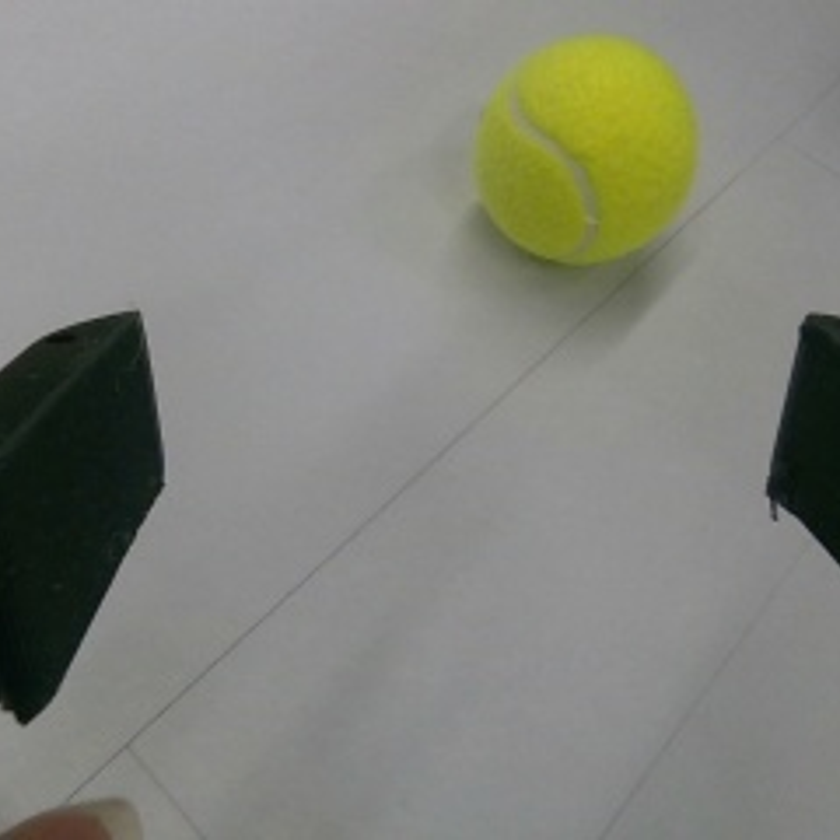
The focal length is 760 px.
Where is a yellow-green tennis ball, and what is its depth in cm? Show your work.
Pixel: (586, 134)
Edge pixels: (477, 150), (694, 150)
Apparent size = 694 - 477 = 217 px
Physical size: about 6.1 cm
Depth = focal length * physical size / apparent size = 760 * 6.1 / 217 = 21.4 cm
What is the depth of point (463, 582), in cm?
19.5
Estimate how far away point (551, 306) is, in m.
0.244
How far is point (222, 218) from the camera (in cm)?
24.8
